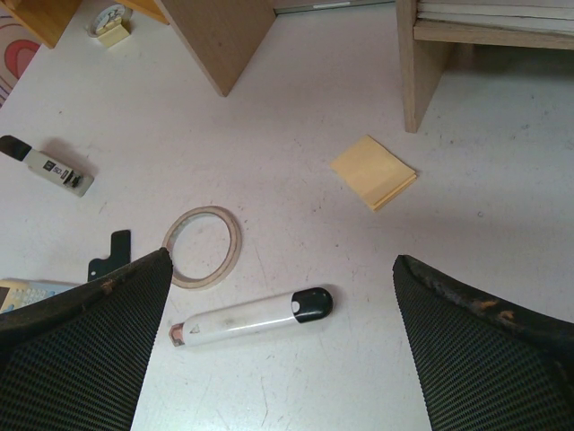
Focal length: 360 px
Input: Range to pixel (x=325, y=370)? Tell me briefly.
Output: By my estimate, pixel (x=325, y=370) is 293 mm from the camera.
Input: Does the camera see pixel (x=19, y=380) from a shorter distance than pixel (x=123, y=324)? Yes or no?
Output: Yes.
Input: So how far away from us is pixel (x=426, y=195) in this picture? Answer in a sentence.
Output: The estimated depth of pixel (x=426, y=195) from the camera is 325 mm.
